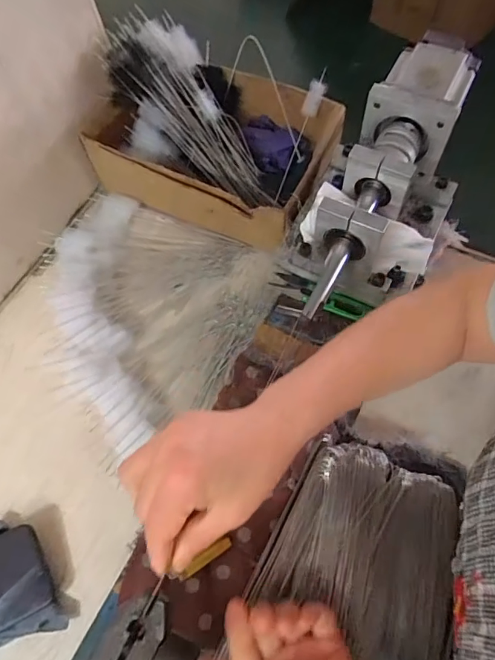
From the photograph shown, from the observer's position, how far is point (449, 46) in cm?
46.4

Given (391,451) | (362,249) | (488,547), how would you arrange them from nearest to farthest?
(488,547) → (362,249) → (391,451)

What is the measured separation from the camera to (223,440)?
11.22 inches

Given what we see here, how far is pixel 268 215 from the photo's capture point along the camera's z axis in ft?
1.674

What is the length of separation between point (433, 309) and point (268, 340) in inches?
6.99

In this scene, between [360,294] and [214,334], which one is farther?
[214,334]

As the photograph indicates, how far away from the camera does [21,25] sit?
0.467 m

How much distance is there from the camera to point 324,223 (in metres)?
0.406

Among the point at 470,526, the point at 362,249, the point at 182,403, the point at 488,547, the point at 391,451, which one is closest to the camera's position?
the point at 488,547

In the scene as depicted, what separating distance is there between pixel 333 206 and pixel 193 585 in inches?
13.47

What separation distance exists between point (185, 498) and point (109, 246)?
0.401m

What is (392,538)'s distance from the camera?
43.7cm

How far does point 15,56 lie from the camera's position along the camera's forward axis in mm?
477

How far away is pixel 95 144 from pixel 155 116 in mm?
83

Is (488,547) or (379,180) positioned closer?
(488,547)

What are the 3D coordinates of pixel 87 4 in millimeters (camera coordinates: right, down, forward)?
(-178, -363, 518)

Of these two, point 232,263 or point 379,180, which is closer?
point 379,180

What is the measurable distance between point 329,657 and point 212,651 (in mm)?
102

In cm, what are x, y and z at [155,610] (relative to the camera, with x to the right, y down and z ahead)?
(-5.8, 17.8, 28.8)

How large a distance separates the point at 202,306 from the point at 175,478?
313 mm

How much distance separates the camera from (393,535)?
43.8 cm

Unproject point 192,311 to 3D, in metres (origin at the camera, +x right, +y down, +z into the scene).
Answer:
(-0.066, -0.022, 0.557)

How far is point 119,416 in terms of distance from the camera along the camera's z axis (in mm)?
479
